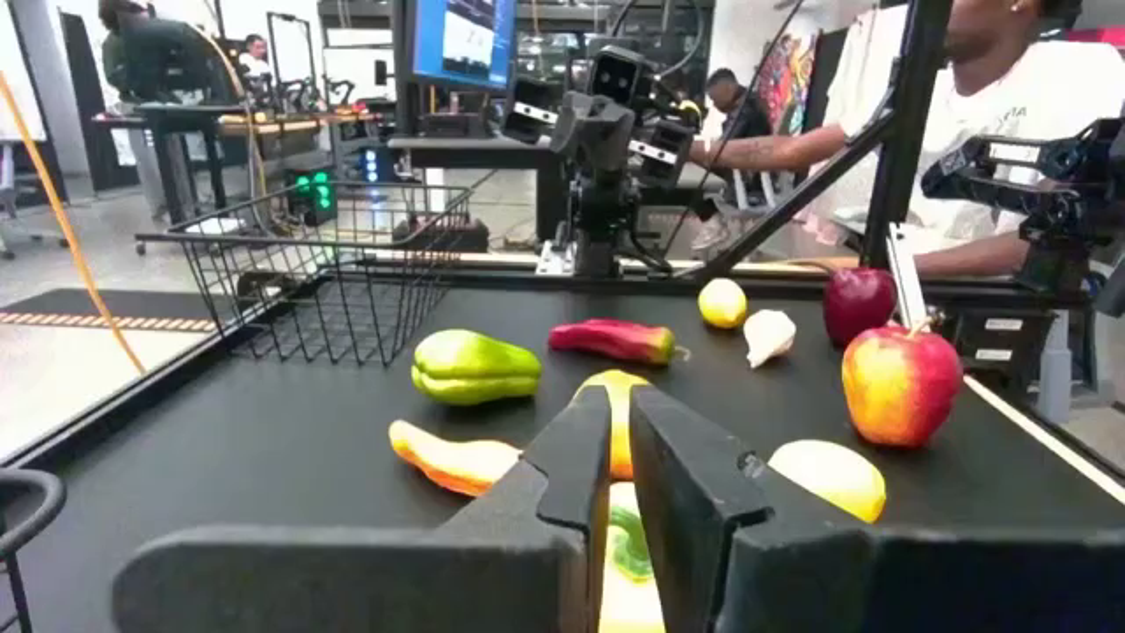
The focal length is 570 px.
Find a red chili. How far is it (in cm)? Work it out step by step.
Position in the image: (619, 340)
Opposite edges: (552, 329), (673, 348)
Size in pixels = √((673 - 552)² + (348 - 329)²) = 122 px
Physical size ≈ 12.2 cm
Distance = focal length · physical size / size in pixels = 570 · 12.2 / 122 = 57.0 cm
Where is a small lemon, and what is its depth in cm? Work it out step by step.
Position in the image: (725, 306)
Opposite edges: (707, 322), (740, 288)
Size in pixels = √((740 - 707)² + (322 - 288)²) = 47 px
Physical size ≈ 5.3 cm
Distance = focal length · physical size / size in pixels = 570 · 5.3 / 47 = 64.3 cm
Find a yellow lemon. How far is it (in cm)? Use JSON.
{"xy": [818, 465], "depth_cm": 32.3}
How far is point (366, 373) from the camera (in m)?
0.516
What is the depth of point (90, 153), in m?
4.667
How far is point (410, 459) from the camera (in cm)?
37.3
